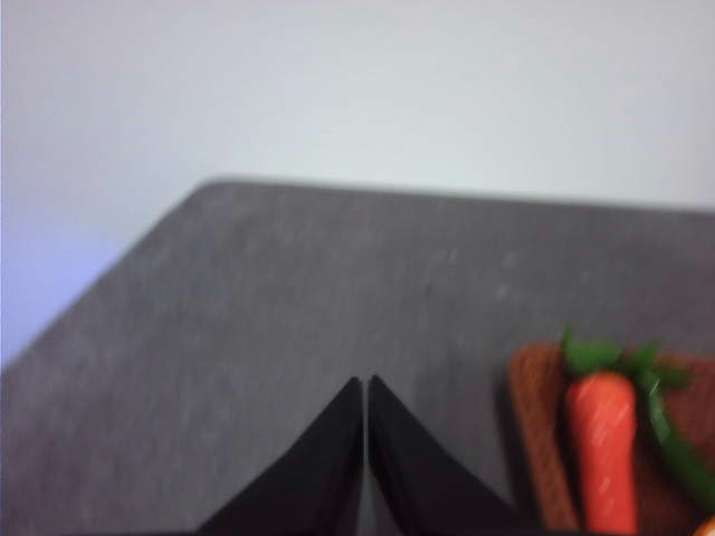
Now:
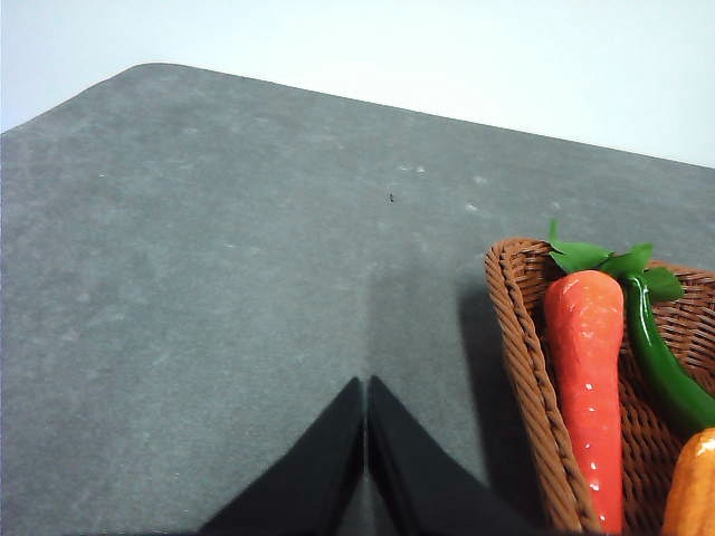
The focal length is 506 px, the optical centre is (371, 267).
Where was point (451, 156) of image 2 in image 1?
[481, 239]
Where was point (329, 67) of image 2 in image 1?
[363, 166]
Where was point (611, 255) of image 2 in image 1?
[623, 352]
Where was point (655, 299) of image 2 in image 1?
[668, 390]
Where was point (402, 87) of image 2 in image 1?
[431, 175]
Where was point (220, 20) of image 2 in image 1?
[267, 140]
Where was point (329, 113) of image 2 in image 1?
[367, 209]
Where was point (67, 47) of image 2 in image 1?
[141, 175]
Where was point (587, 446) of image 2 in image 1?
out of view
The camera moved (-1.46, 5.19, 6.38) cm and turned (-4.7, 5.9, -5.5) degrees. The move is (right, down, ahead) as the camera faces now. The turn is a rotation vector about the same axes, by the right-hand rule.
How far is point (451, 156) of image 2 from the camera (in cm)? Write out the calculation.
Match in image 1: (481, 239)
Lens distortion: small
Corrected for the turn = (481, 239) rotated by (4.7, -5.9, 5.5) degrees = (432, 206)
Shift in y = 206 - 156 = 50 px
Pixels from centre = 206 - 267 = -61 px
Depth = (focal length · move down - pixels from centre · move ahead) / shift = (506 · 5.19 - (-61) · 6.38) / 50 = (2626.14 - (-389.18)) / 50 = 3015.32 / 50 = 60.3 cm
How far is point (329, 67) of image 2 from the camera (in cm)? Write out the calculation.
Match in image 1: (363, 166)
Lens distortion: small
Corrected for the turn = (363, 166) rotated by (4.7, -5.9, 5.5) degrees = (322, 118)
Shift in y = 118 - 67 = 51 px
Pixels from centre = 118 - 267 = -149 px
Depth = (focal length · move down - pixels from centre · move ahead) / shift = (506 · 5.19 - (-149) · 6.38) / 51 = (2626.14 - (-950.62)) / 51 = 3576.76 / 51 = 70.1 cm
